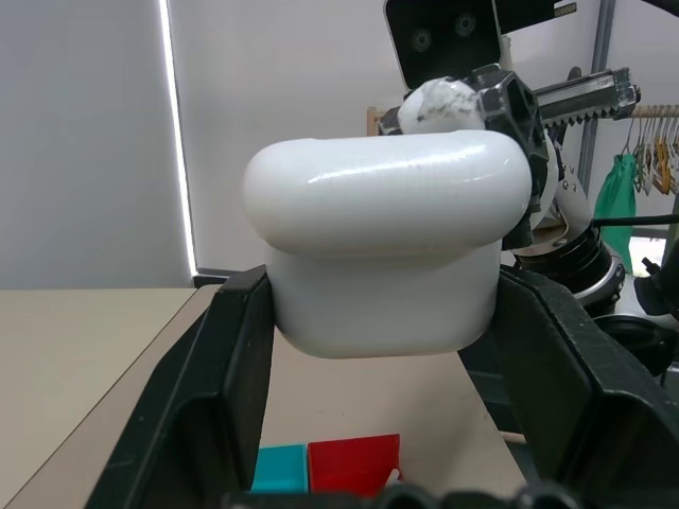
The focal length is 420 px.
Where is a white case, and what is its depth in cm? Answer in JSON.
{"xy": [386, 213], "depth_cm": 7.2}
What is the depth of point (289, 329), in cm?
9.4
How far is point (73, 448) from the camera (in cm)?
37.6
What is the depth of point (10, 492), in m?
0.33
